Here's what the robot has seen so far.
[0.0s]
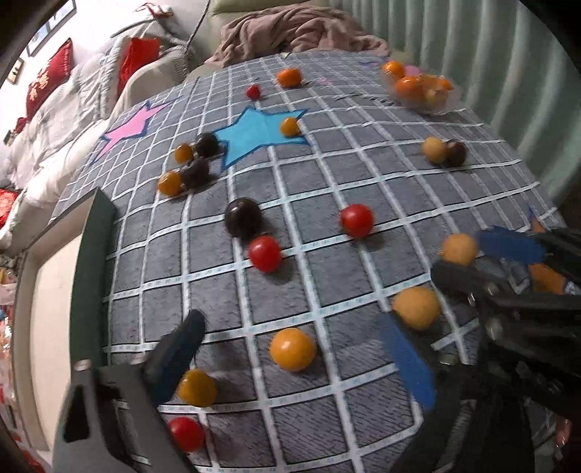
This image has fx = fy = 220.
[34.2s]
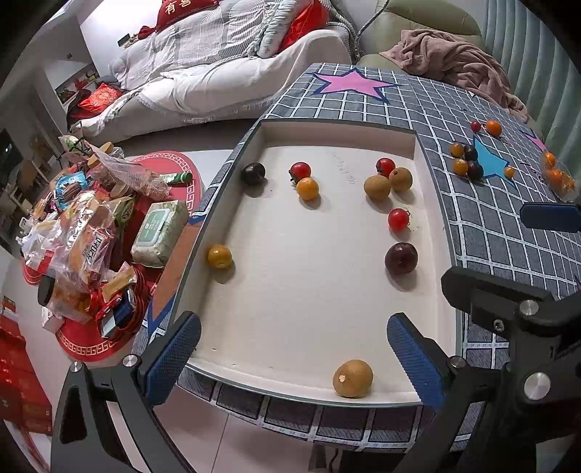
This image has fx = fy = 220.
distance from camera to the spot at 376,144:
0.251 meters
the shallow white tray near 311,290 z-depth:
0.176 meters
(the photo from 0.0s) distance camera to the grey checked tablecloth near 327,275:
0.130 meters
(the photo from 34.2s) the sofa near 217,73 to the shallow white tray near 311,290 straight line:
1.240 meters
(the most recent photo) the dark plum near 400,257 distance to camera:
0.159 meters
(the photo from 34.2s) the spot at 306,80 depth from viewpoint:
0.399 meters
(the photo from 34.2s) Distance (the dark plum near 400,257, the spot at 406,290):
0.030 meters
